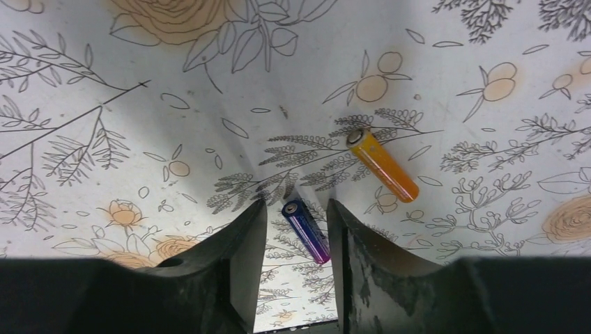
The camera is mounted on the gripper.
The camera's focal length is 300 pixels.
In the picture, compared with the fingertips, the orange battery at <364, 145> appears higher.
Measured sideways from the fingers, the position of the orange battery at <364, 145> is 2.6 cm to the right.
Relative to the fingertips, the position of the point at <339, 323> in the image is lower.
